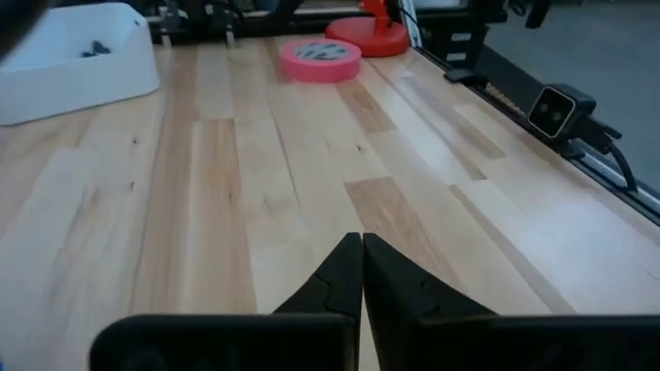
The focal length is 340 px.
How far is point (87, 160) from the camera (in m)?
0.32
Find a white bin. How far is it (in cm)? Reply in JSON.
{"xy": [56, 82], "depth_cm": 36.0}
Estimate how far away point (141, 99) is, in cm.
41.7
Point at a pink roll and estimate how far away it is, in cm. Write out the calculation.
Position in the image: (322, 60)
Edge pixels: (281, 61), (359, 61)
Span in the image = 359 − 281 = 78 px
Physical span ≈ 11.2 cm
Distance = focal length × physical span ÷ span in the image = 340 × 11.2 ÷ 78 = 48.8 cm
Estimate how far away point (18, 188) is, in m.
0.29
